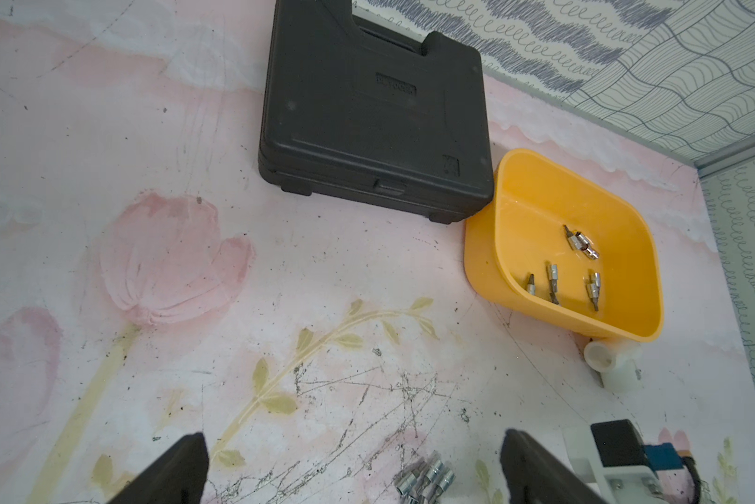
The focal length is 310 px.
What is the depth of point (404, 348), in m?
0.309
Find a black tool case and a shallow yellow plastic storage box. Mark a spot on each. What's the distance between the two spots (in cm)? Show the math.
Black tool case: pixel (374, 127), depth: about 27.9 cm
Shallow yellow plastic storage box: pixel (545, 197), depth: about 39.7 cm
Offset across the image: about 22.6 cm
Depth offset = 39.7 - 27.9 = 11.8 cm
Total distance = sqrt(offset across the image^2 + depth offset^2) = sqrt(22.6^2 + 11.8^2) = 25.5 cm
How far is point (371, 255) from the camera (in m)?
0.322
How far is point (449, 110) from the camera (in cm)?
31.8
